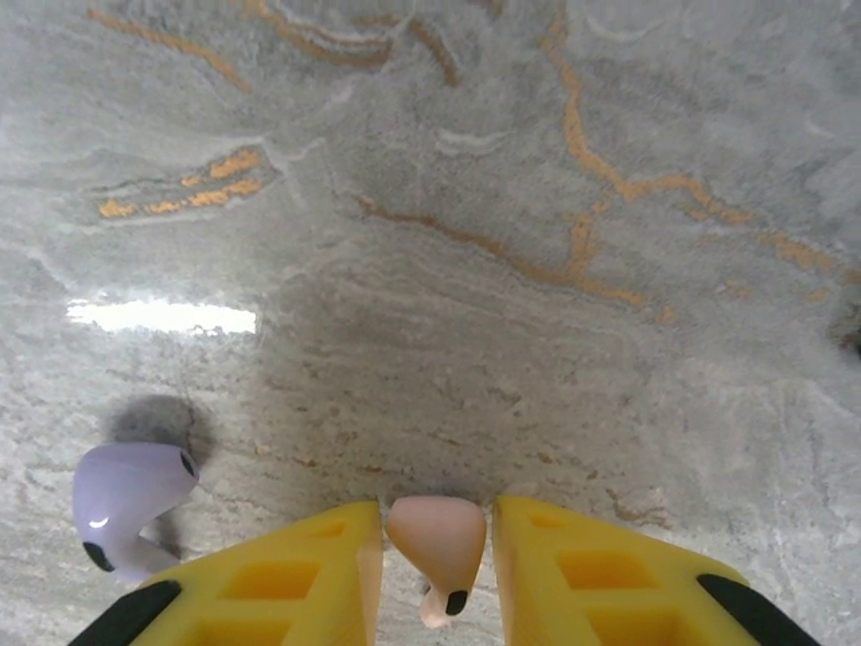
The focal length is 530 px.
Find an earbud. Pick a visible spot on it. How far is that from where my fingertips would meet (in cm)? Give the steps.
Where the fingertips would meet: pixel (438, 522), depth ≈ 9.3 cm
Earbud: pixel (127, 483), depth ≈ 7.6 cm
Ahead = object depth - fingertip depth = 7.6 - 9.3 = -1.7 cm
Right of the fingertips ≈ -4.5 cm
Down from the fingertips ≈ -1.2 cm
Straight-line distance = √(ahead² + right² + down²) = √((-1.7)² + (-4.5)² + (-1.2)²) = 5.0 cm
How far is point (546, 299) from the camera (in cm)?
7.5
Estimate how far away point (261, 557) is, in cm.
7.1
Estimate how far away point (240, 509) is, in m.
0.090
